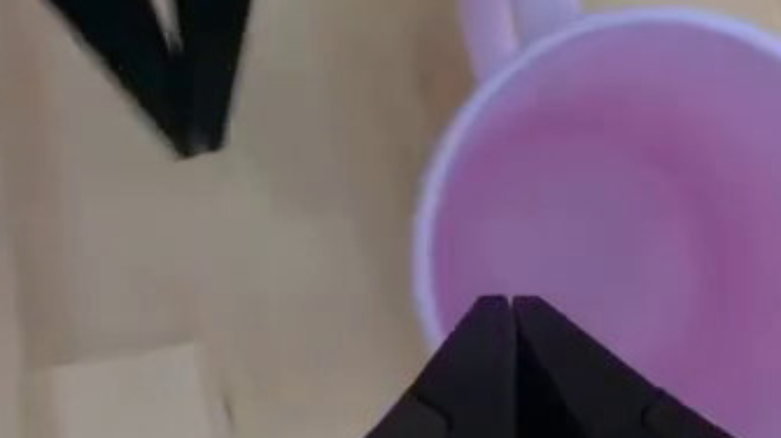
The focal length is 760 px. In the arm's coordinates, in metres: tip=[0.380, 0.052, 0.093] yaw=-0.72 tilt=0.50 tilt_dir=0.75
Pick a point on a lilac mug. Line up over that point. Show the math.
Lilac mug: at (665, 189)
Where the gripper would land: (467, 314)
Gap right in the picture ~ 0.053 m
Gap up in the picture ~ 0.033 m
Picture right, in the arm's axes = (cos(yaw), sin(yaw)) = (cos(-0.72), sin(-0.72)) = (0.752, -0.659)
Picture up, in the arm's axes = (-sin(yaw), cos(yaw)) = (0.659, 0.752)
Move = gap right * picture right + gap up * picture up = 0.053 * (0.752, -0.659) + 0.033 * (0.659, 0.752) = (0.062, -0.010) m
Target = tip + move = (0.380, 0.052) + (0.062, -0.010) = (0.442, 0.042) m
Length of the move = sqrt(0.062**2 + (-0.010)**2) = 0.063 m
Already lined up (within 0.02 m)? 0.063 >= 0.02, so no
